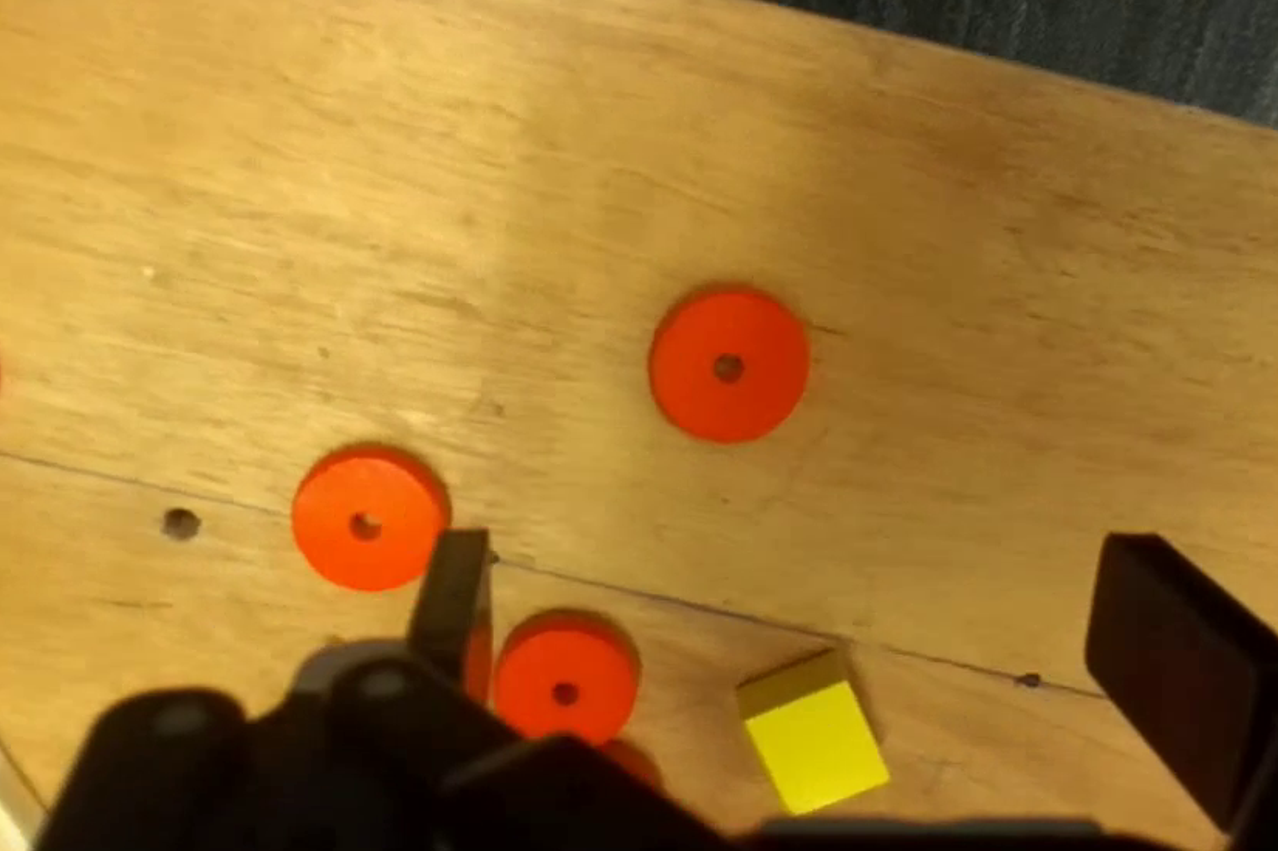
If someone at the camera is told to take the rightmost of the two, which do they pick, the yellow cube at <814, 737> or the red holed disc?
the yellow cube
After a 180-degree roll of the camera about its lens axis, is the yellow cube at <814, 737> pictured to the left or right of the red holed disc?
left
